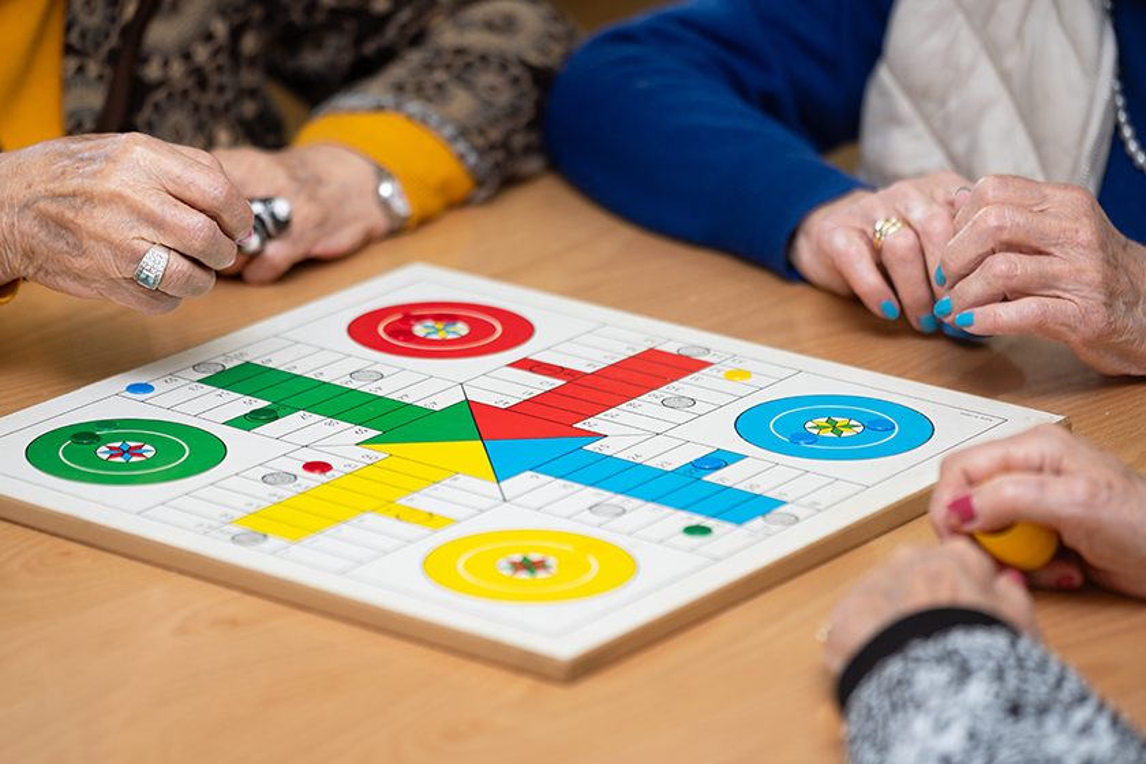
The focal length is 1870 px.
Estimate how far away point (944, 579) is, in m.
0.98
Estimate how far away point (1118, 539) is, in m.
1.01
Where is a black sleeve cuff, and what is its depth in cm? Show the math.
Pixel: (903, 637)
Edges: (839, 677), (985, 613)
Apparent size = √((985 − 839)² + (677 − 613)²) = 159 px
Real size ≈ 8.0 cm
Distance from the camera = focal length × real size ÷ apparent size = 1870 × 8.0 ÷ 159 = 94.1 cm
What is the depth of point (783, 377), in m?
1.29
